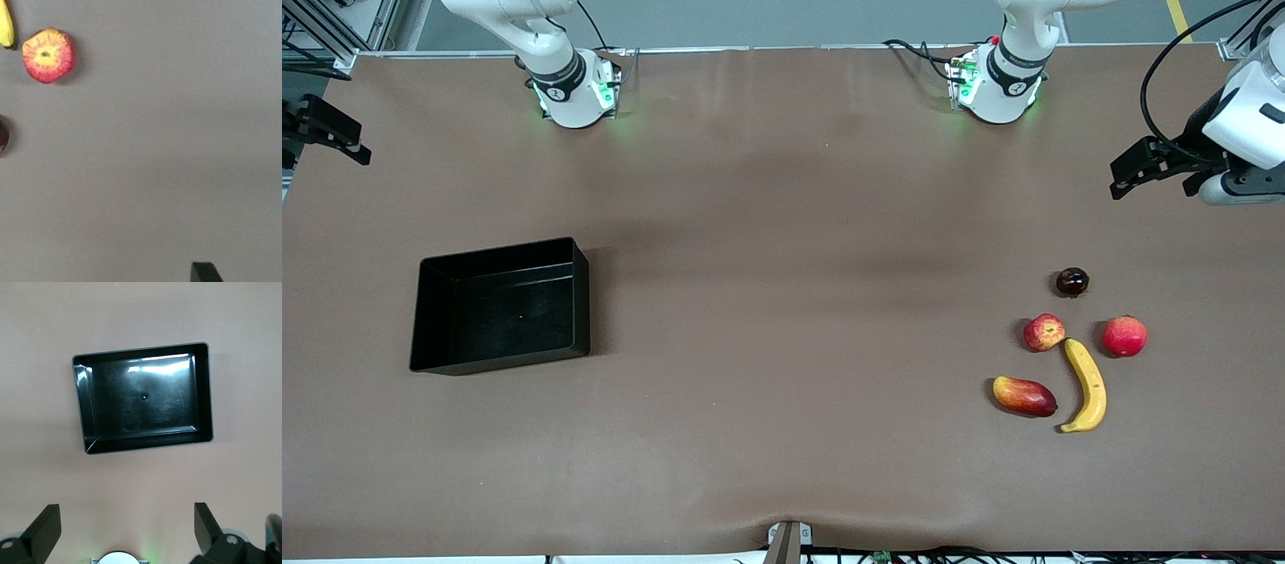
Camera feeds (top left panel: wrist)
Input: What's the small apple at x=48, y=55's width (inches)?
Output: 2.6 in
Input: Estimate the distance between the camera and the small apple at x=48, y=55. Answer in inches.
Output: 21.4 in
